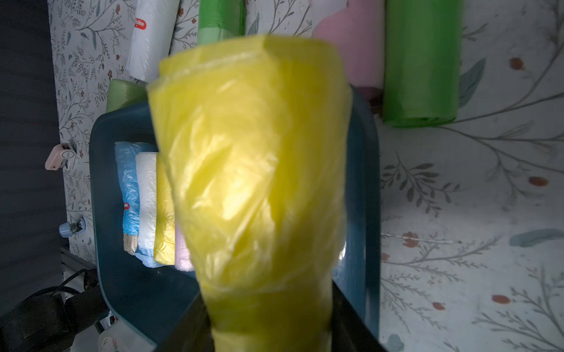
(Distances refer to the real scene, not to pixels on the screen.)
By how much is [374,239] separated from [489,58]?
14.0 cm

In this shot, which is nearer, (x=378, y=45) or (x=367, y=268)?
(x=367, y=268)

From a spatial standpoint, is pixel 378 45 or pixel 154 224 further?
pixel 154 224

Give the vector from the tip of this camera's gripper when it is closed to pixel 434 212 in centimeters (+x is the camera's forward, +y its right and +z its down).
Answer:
(5.5, 12.2, -2.2)

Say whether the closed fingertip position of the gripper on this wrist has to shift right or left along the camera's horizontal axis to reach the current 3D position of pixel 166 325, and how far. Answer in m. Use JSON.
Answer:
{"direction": "left", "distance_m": 0.130}

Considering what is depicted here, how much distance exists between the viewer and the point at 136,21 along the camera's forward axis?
253mm

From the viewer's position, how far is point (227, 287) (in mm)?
52

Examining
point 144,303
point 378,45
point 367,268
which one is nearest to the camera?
point 367,268

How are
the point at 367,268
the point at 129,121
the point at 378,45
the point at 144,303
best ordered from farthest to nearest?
1. the point at 144,303
2. the point at 129,121
3. the point at 378,45
4. the point at 367,268

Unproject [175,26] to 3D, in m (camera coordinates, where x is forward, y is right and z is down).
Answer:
(0.278, -0.137, -0.192)

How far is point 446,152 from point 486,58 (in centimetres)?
6.1

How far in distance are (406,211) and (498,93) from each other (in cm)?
9.2

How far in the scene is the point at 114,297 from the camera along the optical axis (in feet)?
0.897

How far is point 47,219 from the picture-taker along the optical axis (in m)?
0.554

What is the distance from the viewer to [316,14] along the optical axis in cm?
14.5

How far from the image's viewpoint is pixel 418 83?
120 millimetres

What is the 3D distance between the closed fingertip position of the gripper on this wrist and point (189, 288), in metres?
0.248

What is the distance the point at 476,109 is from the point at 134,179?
36.3cm

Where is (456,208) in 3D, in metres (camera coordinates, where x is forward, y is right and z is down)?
(0.144, 0.134, 0.024)

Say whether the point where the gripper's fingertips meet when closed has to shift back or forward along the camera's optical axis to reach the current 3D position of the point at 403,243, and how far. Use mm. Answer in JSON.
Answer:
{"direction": "forward", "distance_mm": 66}

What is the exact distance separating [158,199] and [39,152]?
59.2 cm

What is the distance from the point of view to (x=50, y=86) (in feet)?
1.844

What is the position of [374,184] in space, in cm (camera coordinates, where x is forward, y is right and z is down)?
(10.4, 5.4, 0.6)

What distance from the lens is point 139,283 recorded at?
0.298 meters

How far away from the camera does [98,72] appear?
0.394 metres

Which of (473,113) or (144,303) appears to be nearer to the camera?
(473,113)

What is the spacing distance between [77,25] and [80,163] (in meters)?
0.281
